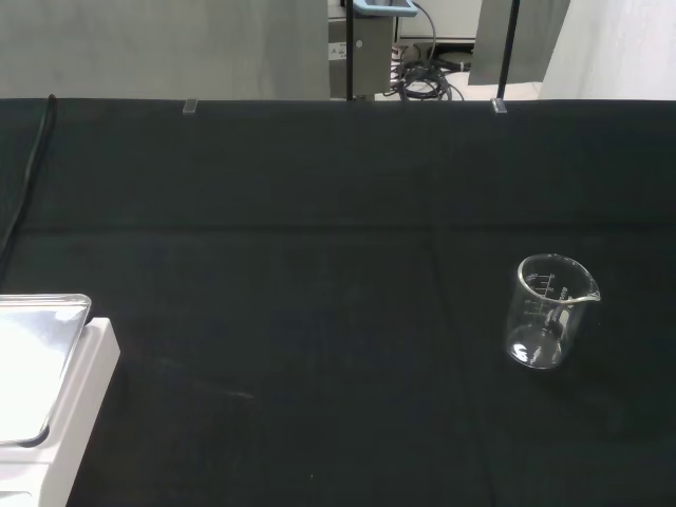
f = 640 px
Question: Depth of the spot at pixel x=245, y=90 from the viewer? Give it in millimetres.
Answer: 1880 millimetres

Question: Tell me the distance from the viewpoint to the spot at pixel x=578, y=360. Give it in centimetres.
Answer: 65.5 centimetres

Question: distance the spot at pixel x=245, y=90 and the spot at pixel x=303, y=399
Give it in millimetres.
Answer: 1427 millimetres

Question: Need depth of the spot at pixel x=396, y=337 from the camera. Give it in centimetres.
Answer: 67.6 centimetres

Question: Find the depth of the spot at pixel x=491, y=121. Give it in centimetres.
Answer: 101.9 centimetres

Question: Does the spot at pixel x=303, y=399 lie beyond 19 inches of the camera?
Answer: yes

